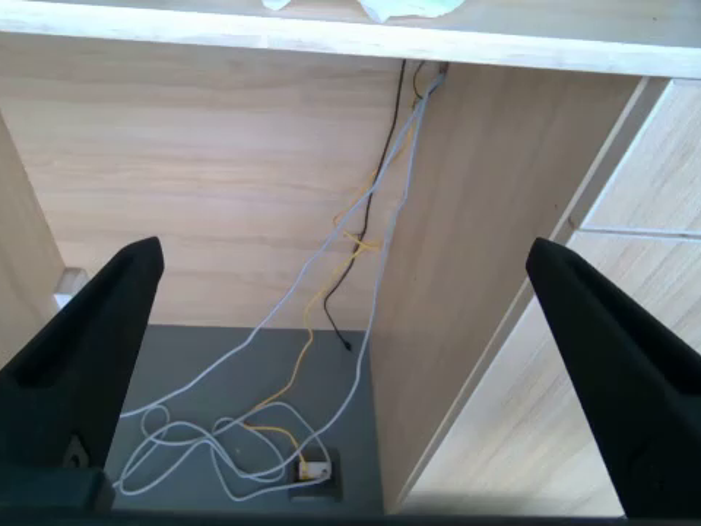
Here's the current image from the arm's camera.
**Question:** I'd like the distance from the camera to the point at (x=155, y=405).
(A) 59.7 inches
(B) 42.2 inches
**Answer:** B

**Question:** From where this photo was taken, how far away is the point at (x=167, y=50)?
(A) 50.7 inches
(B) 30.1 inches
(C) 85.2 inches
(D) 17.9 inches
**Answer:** B

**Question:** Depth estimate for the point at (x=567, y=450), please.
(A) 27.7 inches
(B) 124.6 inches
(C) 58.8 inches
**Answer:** A

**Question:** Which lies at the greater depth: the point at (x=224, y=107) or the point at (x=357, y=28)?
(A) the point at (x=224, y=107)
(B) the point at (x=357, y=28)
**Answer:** A

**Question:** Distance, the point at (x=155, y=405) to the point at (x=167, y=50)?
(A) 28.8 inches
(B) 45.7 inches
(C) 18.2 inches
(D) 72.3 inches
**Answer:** A

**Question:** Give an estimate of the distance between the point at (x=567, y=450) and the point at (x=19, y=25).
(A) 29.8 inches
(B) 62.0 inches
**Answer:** A

